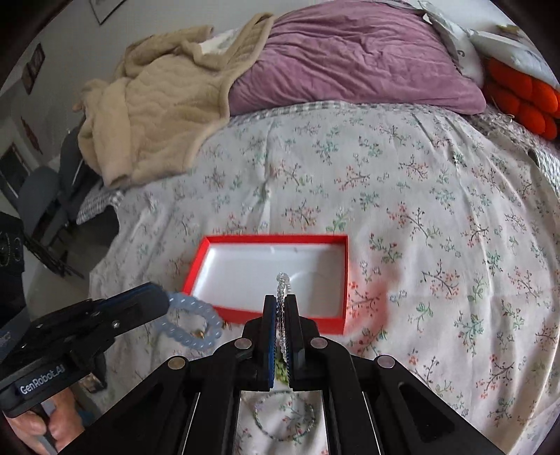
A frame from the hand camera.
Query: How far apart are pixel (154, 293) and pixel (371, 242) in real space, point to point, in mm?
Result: 249mm.
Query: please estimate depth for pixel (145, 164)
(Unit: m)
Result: 0.519m.
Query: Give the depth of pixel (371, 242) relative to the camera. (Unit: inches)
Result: 10.4in.
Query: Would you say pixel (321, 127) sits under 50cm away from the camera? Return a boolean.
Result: True
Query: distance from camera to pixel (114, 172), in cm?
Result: 49.0cm.
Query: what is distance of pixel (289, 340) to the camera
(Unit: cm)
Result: 8.3cm.
